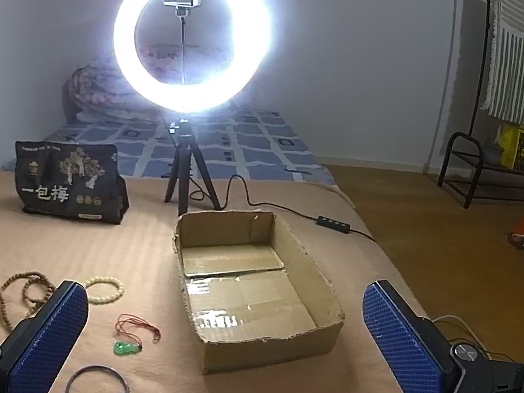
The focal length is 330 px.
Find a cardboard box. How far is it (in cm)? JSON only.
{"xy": [260, 303], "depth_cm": 42.5}
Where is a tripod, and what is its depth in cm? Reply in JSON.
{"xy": [186, 142], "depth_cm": 58.5}
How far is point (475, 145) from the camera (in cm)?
174.0
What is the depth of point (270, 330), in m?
0.376
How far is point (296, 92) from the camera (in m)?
1.784
